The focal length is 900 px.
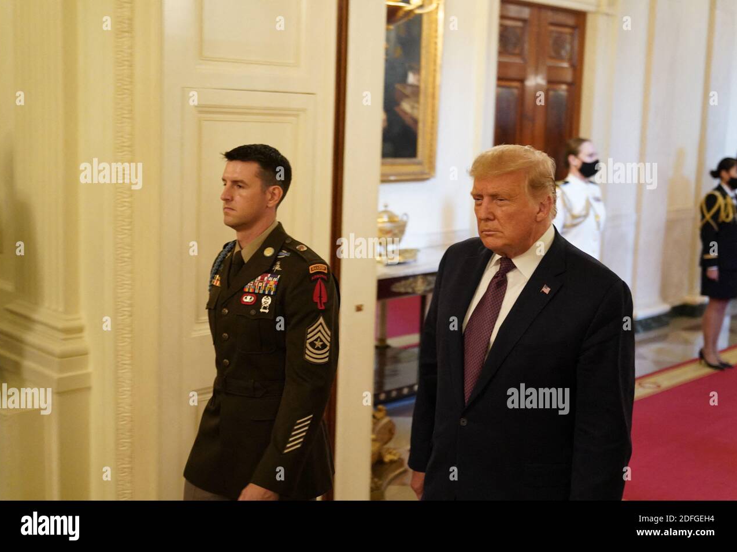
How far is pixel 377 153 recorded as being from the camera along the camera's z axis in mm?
3545

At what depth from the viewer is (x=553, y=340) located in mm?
2192

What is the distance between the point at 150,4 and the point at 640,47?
554cm

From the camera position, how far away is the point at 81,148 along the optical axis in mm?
3073

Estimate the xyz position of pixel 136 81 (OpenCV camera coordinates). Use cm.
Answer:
(-76, -64, 295)

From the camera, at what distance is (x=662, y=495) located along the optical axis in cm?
433

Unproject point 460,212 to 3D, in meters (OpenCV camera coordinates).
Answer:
(0.66, -0.45, 6.47)

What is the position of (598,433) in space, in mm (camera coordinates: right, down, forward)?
(554, 381, 2169)

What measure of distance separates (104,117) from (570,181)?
360cm

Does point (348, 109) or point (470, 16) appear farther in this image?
point (470, 16)

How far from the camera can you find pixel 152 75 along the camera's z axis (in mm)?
2917

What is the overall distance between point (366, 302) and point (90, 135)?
1227 mm

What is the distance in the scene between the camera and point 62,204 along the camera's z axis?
10.1ft

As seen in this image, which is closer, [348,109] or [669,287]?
[348,109]

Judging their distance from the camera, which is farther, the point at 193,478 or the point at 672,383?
the point at 672,383

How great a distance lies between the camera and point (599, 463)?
216cm

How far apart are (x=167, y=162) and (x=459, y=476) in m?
1.42

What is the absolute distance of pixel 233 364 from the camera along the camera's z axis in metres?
2.64

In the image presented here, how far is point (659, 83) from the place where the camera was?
7.64 meters

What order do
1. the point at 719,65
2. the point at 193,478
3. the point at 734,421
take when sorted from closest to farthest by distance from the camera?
the point at 193,478 < the point at 734,421 < the point at 719,65

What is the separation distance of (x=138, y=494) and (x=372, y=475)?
1.65 meters

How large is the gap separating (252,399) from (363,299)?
1.03 metres

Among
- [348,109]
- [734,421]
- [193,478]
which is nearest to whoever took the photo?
[193,478]
